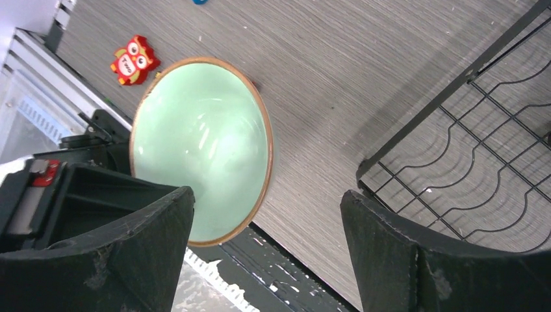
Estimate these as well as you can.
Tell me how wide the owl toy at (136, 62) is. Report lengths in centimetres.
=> 6.8 cm
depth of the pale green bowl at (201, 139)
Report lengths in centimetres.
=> 21.7 cm
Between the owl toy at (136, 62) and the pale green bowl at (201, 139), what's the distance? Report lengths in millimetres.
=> 273 mm
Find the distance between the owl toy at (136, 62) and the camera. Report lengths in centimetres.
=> 41.1 cm
